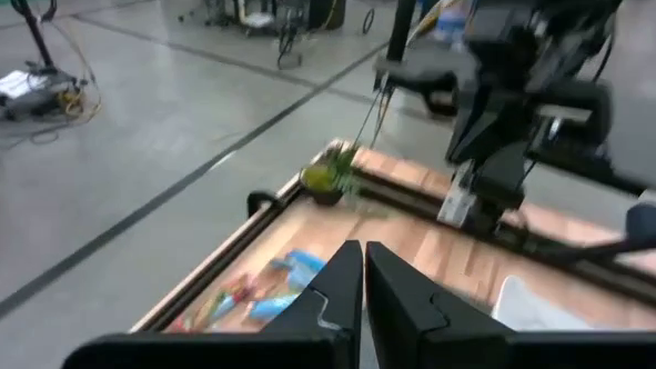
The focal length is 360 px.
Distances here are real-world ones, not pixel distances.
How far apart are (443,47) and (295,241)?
852 mm

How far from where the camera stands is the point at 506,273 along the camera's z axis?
636 millimetres

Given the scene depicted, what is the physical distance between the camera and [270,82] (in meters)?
3.285

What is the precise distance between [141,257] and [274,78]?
7.225 feet

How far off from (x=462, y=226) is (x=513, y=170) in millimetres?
147

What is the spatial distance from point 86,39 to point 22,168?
95.78 inches

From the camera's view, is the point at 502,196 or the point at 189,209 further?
the point at 189,209

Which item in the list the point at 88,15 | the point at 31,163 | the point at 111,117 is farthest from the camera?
the point at 88,15

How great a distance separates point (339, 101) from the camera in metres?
3.061

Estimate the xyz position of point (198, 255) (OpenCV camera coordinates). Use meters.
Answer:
(-0.611, 0.332, 1.685)

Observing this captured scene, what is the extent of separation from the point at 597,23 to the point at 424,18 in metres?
0.872

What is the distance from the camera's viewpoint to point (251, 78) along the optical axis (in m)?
3.347

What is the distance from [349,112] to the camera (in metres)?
2.925

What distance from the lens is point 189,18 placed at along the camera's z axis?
4.714m

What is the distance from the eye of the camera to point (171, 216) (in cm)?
188.6

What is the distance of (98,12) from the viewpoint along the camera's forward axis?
15.311 feet

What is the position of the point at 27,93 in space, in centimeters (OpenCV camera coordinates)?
(-217.3, -65.3, 260.0)

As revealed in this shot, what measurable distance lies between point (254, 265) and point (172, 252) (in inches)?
48.90

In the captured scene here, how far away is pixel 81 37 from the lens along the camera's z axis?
3.957 metres

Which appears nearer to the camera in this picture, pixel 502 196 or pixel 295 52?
pixel 502 196

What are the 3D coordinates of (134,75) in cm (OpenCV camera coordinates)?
(-175.0, -99.0, 327.1)

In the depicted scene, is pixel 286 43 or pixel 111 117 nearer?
pixel 111 117

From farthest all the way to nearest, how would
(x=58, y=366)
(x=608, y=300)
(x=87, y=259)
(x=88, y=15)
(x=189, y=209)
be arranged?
1. (x=88, y=15)
2. (x=189, y=209)
3. (x=87, y=259)
4. (x=58, y=366)
5. (x=608, y=300)
